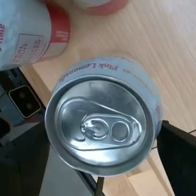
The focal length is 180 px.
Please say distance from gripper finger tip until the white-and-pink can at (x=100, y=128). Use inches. 0.7
